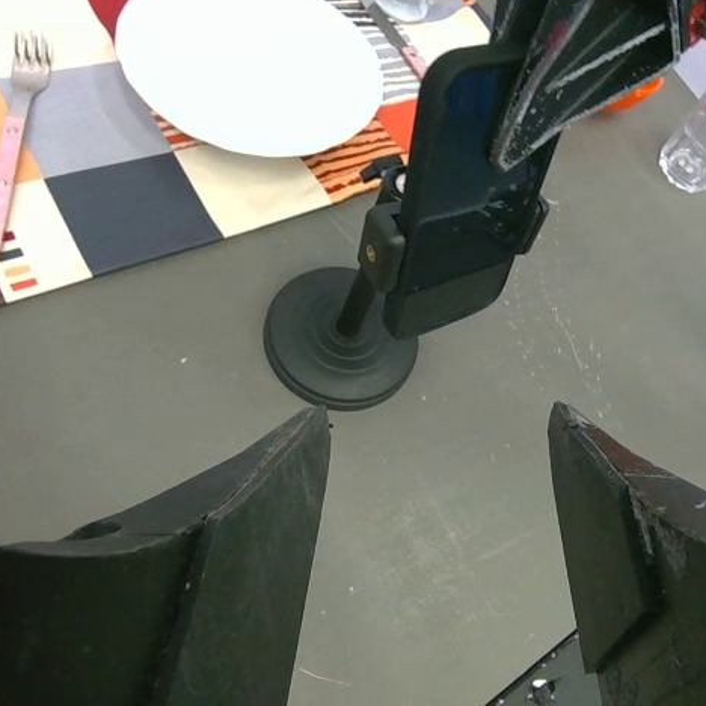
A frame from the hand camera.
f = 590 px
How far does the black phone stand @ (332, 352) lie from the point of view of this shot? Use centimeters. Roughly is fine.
41 centimeters
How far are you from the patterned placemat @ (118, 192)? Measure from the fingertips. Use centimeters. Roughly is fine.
38 centimeters
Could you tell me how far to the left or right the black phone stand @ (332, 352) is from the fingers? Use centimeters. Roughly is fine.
Left 7 centimeters
